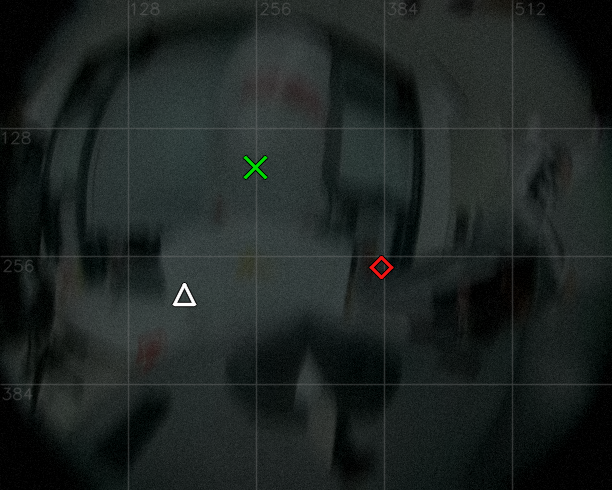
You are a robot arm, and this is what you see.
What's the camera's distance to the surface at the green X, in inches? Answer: around 7.9 inches
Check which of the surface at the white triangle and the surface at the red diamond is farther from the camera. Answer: the surface at the red diamond
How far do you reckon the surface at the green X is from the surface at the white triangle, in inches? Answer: around 8.5 inches
